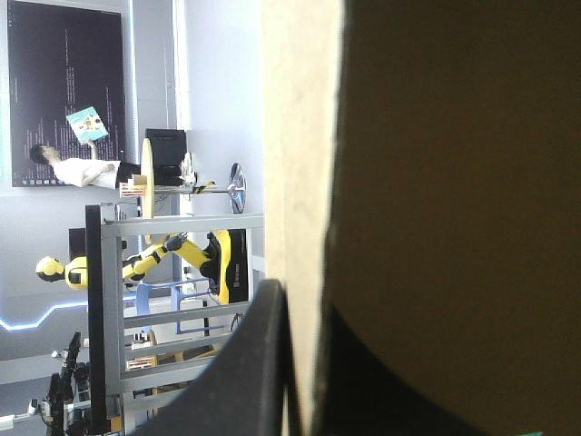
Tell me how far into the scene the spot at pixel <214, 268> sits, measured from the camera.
Approx. 91.3 in.
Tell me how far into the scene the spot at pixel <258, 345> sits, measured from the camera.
Approx. 3.3 in.
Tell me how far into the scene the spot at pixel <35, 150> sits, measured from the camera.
Approx. 147.3 in.
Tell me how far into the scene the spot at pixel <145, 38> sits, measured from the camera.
Approx. 157.8 in.
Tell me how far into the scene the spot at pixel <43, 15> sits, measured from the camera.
Approx. 147.7 in.
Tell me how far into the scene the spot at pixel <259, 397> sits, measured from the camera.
Approx. 2.7 in.
